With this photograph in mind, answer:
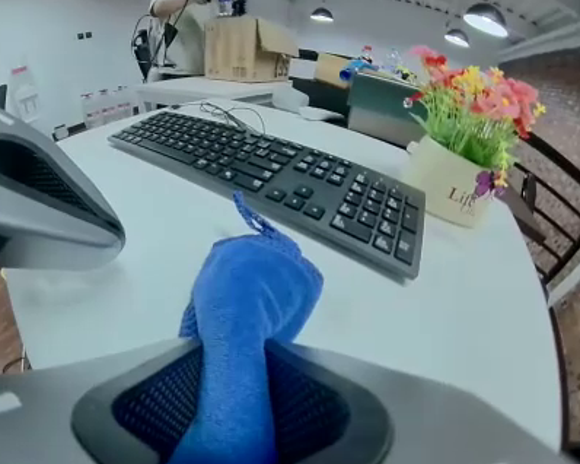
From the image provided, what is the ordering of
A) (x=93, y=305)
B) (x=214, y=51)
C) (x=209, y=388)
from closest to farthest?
(x=209, y=388) → (x=93, y=305) → (x=214, y=51)

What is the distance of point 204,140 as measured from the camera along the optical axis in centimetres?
25.9

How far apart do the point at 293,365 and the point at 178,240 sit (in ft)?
0.430

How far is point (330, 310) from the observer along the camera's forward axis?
0.476 feet

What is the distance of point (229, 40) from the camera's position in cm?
82.5

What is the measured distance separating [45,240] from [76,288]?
81 mm

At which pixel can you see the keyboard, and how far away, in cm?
(279, 165), 23.4 cm

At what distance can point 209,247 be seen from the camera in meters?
0.162

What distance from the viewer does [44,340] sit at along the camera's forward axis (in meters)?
0.074

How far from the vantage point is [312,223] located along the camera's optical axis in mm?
185

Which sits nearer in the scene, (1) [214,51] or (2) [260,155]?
(2) [260,155]

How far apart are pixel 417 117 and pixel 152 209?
338 mm

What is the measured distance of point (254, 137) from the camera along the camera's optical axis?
27.5cm

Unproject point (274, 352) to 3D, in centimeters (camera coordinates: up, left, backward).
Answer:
(-5.3, 0.5, -9.1)

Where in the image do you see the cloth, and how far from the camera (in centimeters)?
[242, 336], 9.4 centimeters

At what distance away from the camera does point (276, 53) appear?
97.1cm

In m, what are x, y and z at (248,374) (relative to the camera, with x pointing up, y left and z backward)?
(-0.062, 0.016, -0.084)

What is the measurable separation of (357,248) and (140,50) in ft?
7.631

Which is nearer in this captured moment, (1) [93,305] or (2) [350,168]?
(1) [93,305]
